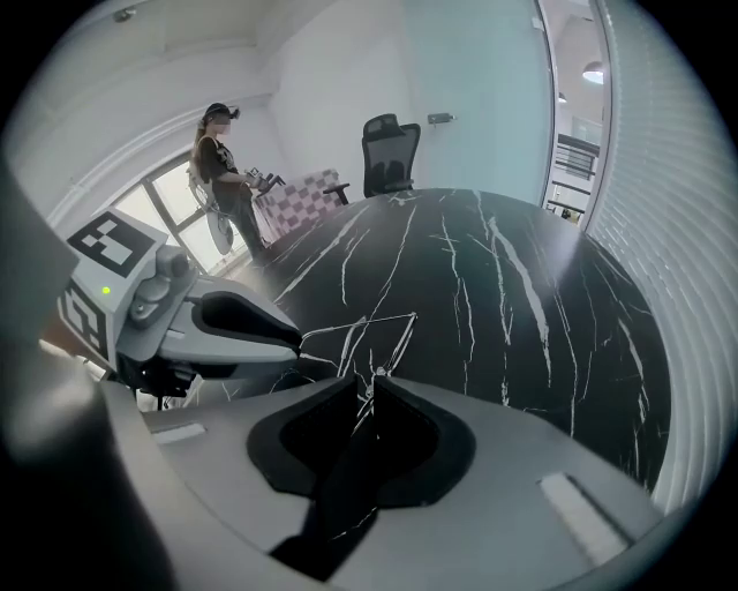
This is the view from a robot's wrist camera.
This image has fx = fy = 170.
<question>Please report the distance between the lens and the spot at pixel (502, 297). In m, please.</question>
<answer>0.174 meters</answer>
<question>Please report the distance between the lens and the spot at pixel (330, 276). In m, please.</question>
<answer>0.275 meters</answer>
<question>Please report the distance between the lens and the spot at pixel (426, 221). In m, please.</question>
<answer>0.338 meters</answer>
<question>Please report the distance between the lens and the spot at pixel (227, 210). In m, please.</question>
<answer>1.140 meters</answer>
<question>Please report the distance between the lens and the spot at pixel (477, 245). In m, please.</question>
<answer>0.248 meters</answer>
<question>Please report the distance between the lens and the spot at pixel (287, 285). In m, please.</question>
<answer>0.288 meters</answer>
